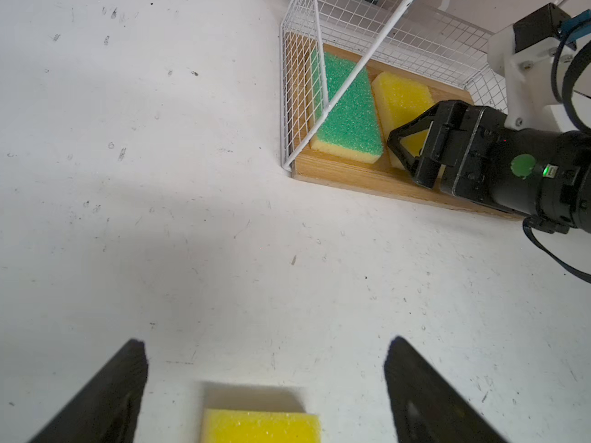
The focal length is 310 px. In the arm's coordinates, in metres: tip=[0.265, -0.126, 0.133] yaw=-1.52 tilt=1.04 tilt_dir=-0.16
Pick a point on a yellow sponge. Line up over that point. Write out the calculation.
Yellow sponge: pixel (237, 431)
Going straight down, the gripper lands at: (195, 364)
Gap right in the image: about 0.023 m
Gap up in the image: about -0.030 m
Image right, in the arm's axes = (cos(yaw), sin(yaw)) = (cos(-1.52), sin(-1.52)) = (0.051, -0.999)
Image up, in the arm's axes = (-sin(yaw), cos(yaw)) = (0.999, 0.051)
Move = gap right * image right + gap up * image up = 0.023 * (0.051, -0.999) + (-0.030) * (0.999, 0.051) = (-0.029, -0.025) m
Goal = tip + move = (0.265, -0.126) + (-0.029, -0.025) = (0.236, -0.151) m
Length of the move = sqrt((-0.029)^2 + (-0.025)^2) = 0.038 m
Lined up already (within 0.02 m)? 0.038 >= 0.02, so no
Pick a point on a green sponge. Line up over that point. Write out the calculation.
Green sponge: pixel (349, 134)
Going straight down, the gripper lands at: (195, 364)
Gap right in the image: about 0.118 m
Gap up in the image: about 0.173 m
Image right, in the arm's axes = (cos(yaw), sin(yaw)) = (cos(-1.52), sin(-1.52)) = (0.051, -0.999)
Image up, in the arm's axes = (-sin(yaw), cos(yaw)) = (0.999, 0.051)
Move = gap right * image right + gap up * image up = 0.118 * (0.051, -0.999) + 0.173 * (0.999, 0.051) = (0.179, -0.109) m
Goal = tip + move = (0.265, -0.126) + (0.179, -0.109) = (0.444, -0.235) m
Length of the move = sqrt(0.179^2 + (-0.109)^2) = 0.210 m
Lined up already (within 0.02 m)? 0.210 >= 0.02, so no
